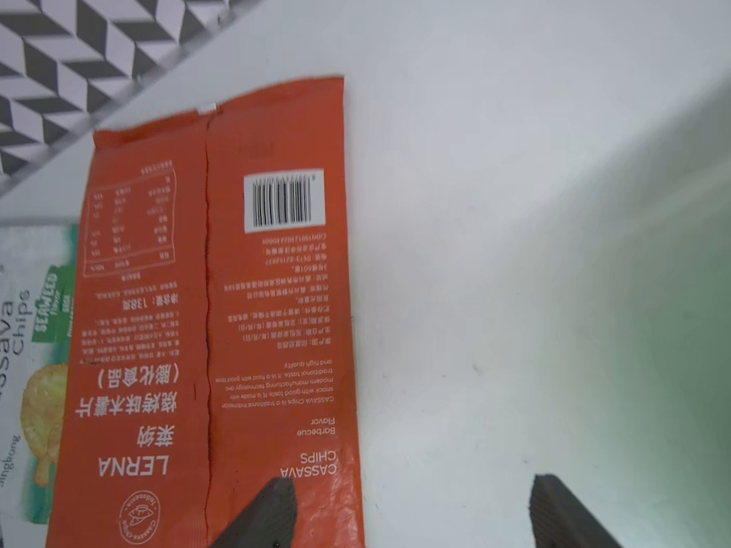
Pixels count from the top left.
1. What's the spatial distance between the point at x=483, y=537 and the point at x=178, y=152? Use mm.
295 mm.
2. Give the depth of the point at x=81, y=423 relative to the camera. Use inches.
9.3 in.
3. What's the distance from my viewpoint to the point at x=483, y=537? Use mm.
178 mm.
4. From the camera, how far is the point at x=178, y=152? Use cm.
25.8 cm.
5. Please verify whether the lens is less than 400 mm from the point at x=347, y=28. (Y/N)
Y.
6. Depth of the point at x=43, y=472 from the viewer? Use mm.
253 mm.
